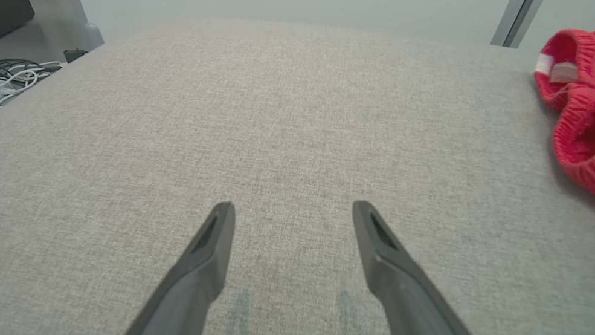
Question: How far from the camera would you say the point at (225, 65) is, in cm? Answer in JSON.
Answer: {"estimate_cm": 29.3}

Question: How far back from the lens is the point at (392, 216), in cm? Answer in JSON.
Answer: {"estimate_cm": 16.3}

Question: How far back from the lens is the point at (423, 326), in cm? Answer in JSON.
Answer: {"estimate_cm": 5.9}

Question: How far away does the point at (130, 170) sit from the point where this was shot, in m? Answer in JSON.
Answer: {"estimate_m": 0.187}

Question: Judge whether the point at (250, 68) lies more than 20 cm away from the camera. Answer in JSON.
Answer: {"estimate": true}

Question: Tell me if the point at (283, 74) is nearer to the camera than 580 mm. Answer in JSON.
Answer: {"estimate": true}

